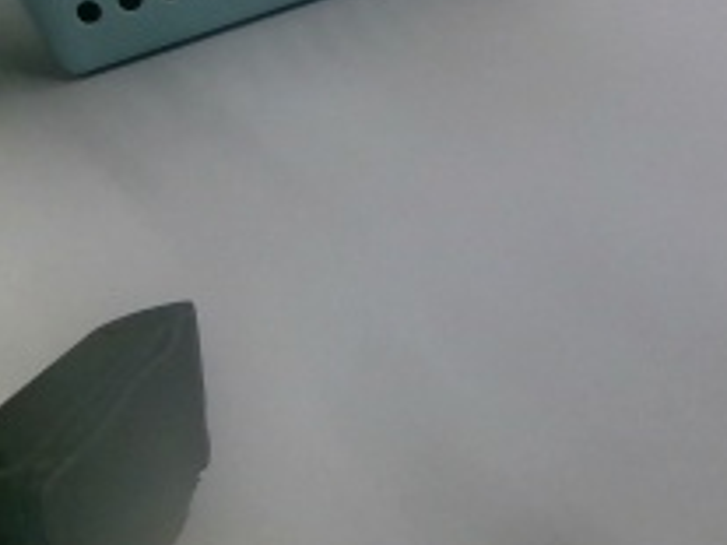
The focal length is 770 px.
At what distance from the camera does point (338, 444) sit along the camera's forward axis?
0.573ft

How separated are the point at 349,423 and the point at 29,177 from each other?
14.5cm

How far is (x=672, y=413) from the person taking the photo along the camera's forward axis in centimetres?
16.7

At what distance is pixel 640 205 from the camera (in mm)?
216

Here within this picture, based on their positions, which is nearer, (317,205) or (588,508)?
(588,508)

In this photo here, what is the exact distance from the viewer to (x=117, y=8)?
11.08 inches

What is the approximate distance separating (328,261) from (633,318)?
0.084 meters

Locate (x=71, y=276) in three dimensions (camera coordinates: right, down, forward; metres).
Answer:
(-0.080, 0.001, 0.224)

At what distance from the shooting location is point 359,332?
19.7cm

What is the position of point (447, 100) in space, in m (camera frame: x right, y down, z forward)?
(0.030, -0.059, 0.264)

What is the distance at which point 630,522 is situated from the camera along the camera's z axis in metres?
0.152

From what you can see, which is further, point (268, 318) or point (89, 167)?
point (89, 167)

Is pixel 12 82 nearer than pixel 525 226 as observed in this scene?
No

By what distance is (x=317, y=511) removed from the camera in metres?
0.164

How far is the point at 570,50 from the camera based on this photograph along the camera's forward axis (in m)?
0.278

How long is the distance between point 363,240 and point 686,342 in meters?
0.092

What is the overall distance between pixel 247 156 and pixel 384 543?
14.0cm

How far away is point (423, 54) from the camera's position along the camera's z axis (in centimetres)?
28.6

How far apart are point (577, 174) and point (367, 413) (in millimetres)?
103

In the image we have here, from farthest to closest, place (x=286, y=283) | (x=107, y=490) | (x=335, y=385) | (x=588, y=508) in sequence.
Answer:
(x=286, y=283), (x=335, y=385), (x=588, y=508), (x=107, y=490)

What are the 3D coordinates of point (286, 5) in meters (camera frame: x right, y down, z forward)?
(-0.030, -0.107, 0.313)

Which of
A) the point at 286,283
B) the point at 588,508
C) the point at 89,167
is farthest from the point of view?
the point at 89,167

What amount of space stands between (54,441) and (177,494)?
0.024 metres
